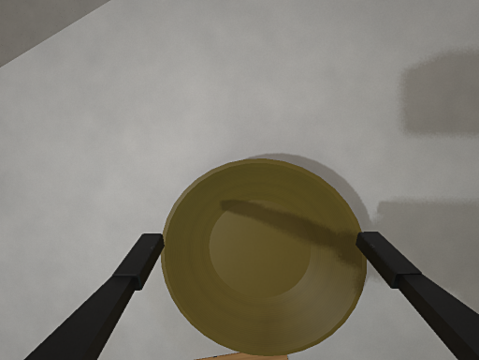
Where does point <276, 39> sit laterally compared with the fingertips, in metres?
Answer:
right: 0.016 metres
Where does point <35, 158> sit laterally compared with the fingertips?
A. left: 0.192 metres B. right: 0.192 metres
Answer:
A. left: 0.192 metres
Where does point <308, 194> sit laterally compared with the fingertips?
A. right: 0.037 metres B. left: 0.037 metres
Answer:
A. right: 0.037 metres
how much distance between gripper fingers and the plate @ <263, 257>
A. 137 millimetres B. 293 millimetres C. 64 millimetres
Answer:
C. 64 millimetres
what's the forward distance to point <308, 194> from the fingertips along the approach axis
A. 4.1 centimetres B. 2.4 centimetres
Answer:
A. 4.1 centimetres
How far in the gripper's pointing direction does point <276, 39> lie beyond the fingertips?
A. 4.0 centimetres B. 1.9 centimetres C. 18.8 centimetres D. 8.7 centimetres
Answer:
D. 8.7 centimetres
